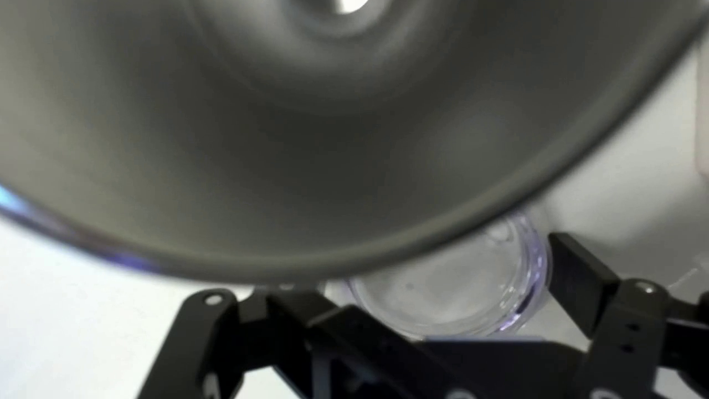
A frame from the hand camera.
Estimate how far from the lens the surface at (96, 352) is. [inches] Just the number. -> 7.4
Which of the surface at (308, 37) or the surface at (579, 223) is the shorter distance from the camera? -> surface at (308, 37)
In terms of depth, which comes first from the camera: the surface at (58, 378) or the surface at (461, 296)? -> surface at (461, 296)
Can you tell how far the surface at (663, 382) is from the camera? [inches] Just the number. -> 7.2
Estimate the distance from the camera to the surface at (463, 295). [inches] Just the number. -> 6.6
